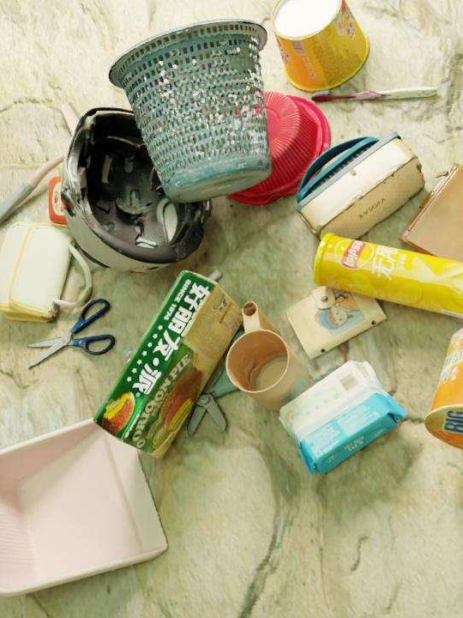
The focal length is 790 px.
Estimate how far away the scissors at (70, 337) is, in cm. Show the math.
Edge pixels: (31, 363), (113, 347)
True size parallel to the image plane ~ 13.2 cm
Size in the image = sqrt((113 - 31)**2 + (363 - 347)**2) = 84 px
Depth = focal length * true size / size in the image = 790 * 13.2 / 84 = 124.1 cm
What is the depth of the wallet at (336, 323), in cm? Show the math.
Edge pixels: (299, 342), (376, 300)
True size parallel to the image plane ~ 11.8 cm
Size in the image = sqrt((376 - 299)**2 + (342 - 300)**2) = 88 px
Depth = focal length * true size / size in the image = 790 * 11.8 / 88 = 105.9 cm
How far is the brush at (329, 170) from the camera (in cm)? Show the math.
Edge pixels: (297, 209), (377, 138)
True size parallel to the image plane ~ 15.2 cm
Size in the image = sqrt((377 - 297)**2 + (209 - 138)**2) = 107 px
Depth = focal length * true size / size in the image = 790 * 15.2 / 107 = 112.2 cm
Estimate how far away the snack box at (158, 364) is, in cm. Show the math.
Edge pixels: (218, 283), (124, 442)
True size parallel to the image plane ~ 25.0 cm
Size in the image = sqrt((218 - 124)**2 + (442 - 283)**2) = 185 px
Depth = focal length * true size / size in the image = 790 * 25.0 / 185 = 106.8 cm
